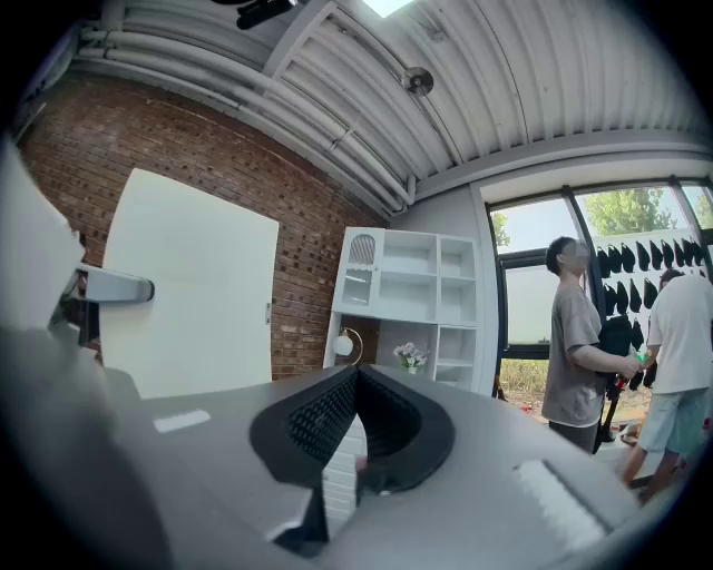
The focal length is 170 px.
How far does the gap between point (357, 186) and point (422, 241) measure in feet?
2.94

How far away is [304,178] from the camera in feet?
4.14

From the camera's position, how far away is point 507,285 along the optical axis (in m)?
1.27

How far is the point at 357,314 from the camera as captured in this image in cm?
105.4

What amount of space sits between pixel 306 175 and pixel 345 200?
461 mm

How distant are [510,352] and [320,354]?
1559mm

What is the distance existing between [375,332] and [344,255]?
936 mm

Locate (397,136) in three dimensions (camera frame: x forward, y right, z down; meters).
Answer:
(1.276, 0.360, -1.390)

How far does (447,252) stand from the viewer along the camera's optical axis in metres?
1.30

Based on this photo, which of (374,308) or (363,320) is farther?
(363,320)

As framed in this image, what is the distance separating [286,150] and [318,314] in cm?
140.4

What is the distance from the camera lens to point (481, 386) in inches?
36.97

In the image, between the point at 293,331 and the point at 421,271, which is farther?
the point at 421,271

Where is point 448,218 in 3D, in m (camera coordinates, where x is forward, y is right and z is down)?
(1.545, 0.914, -0.658)

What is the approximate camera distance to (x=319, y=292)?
50.83 inches

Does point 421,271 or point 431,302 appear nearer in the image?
point 431,302

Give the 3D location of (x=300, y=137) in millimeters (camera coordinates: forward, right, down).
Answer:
(1050, -467, -1158)

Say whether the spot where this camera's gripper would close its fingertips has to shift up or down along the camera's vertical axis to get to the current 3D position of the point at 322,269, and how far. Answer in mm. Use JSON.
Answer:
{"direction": "up", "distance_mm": 158}

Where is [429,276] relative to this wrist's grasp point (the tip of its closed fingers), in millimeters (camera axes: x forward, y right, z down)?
(987, 485, -96)

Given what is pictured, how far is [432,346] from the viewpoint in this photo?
1019 millimetres

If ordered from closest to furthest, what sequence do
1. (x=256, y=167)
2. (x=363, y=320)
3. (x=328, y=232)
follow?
(x=256, y=167), (x=328, y=232), (x=363, y=320)

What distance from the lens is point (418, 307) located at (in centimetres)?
125.2

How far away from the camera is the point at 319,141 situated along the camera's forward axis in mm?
1076

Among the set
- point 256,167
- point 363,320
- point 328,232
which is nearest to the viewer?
point 256,167

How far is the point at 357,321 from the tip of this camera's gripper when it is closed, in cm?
146.7

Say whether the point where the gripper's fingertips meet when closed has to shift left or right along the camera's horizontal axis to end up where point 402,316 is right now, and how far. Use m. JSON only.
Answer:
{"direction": "right", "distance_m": 0.283}

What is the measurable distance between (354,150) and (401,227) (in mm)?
1046
